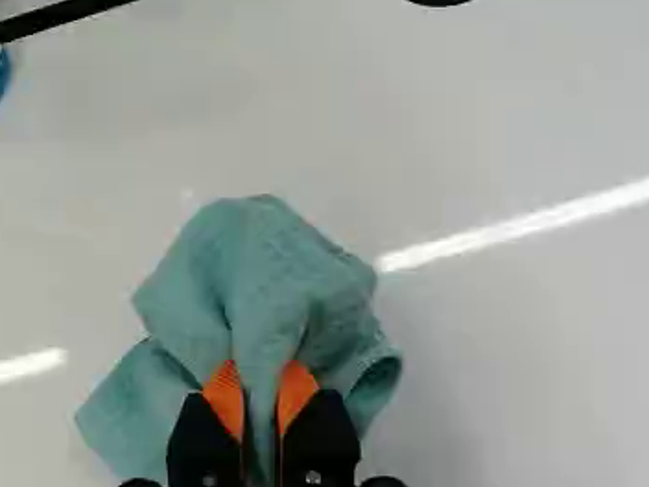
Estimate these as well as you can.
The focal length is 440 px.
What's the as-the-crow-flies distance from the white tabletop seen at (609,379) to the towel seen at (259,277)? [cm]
roughly 22.6 cm
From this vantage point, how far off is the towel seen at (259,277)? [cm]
It's 15.5 cm away.
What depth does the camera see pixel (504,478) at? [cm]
Roughly 23.9 cm.
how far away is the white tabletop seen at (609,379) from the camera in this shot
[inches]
Close to 10.6 in.
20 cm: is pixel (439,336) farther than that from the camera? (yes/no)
Yes.
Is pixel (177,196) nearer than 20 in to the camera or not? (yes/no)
Yes.
